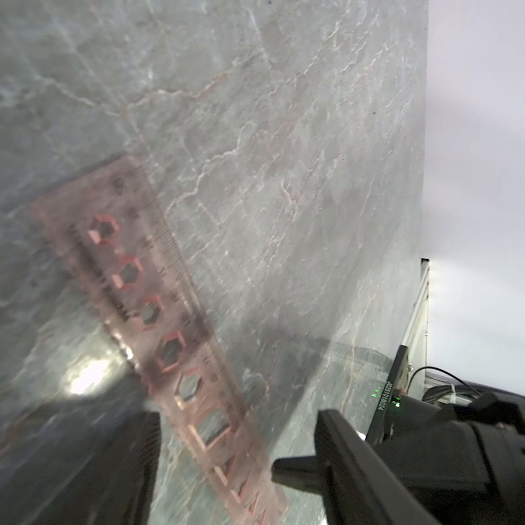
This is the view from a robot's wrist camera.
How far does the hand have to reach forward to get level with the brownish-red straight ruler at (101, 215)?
~1.4 centimeters
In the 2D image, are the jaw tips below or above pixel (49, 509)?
above
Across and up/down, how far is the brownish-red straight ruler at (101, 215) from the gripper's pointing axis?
3.5 centimeters left; 6.2 centimeters up
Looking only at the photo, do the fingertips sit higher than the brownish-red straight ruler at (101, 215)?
no
